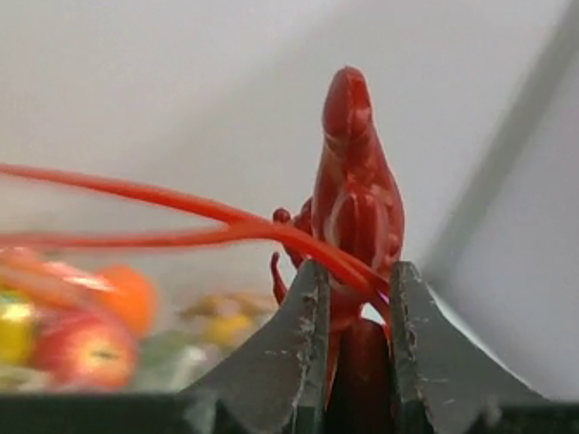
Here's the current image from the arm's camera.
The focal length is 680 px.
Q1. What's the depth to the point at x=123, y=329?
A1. 0.588 metres

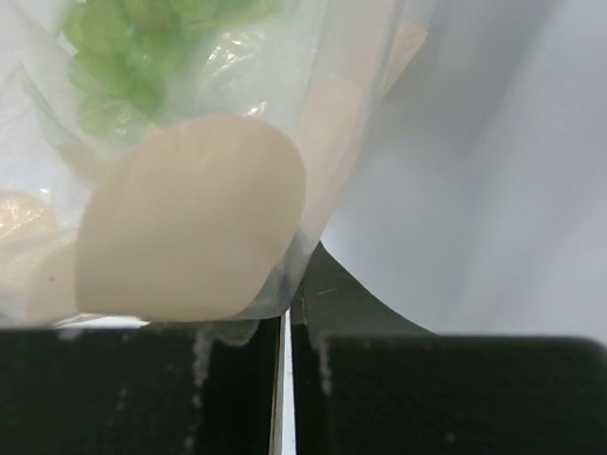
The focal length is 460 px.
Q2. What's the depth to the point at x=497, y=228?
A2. 0.163 metres

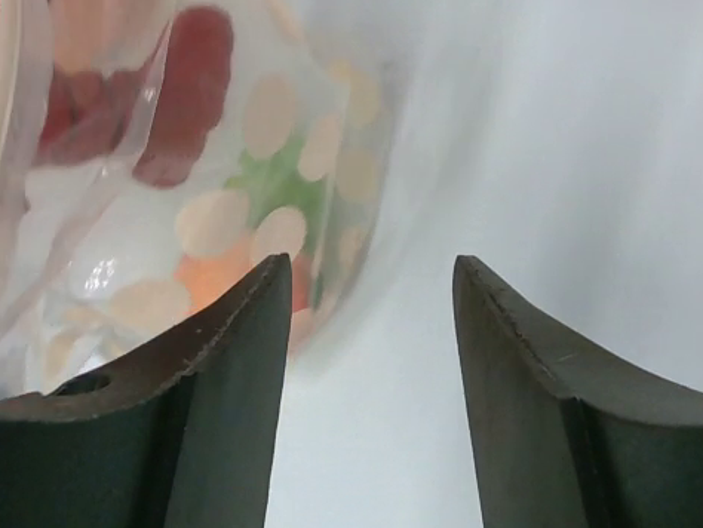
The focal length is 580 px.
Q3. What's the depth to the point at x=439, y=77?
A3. 0.339 metres

